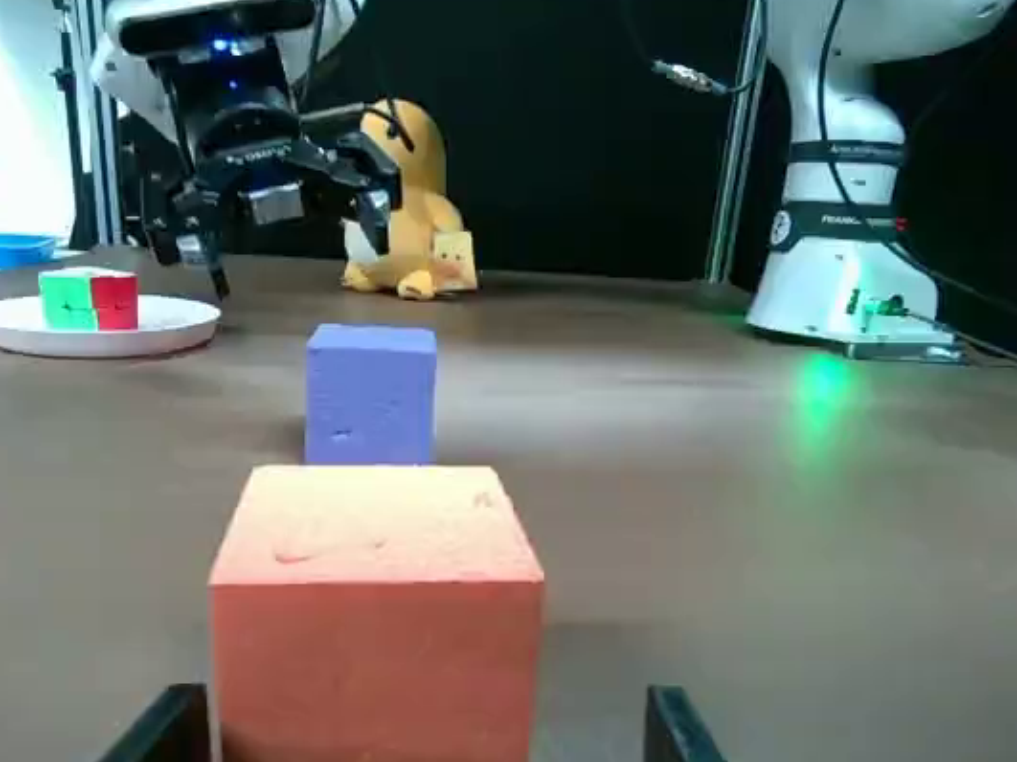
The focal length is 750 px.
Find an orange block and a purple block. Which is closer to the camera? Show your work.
Orange block: at (380, 590), depth ≈ 13.4 cm
Purple block: at (372, 374), depth ≈ 34.2 cm
Comparison: 13.4 < 34.2
Answer: orange block
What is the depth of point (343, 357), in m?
0.338
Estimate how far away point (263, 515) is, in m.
0.156
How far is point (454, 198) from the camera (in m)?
1.394
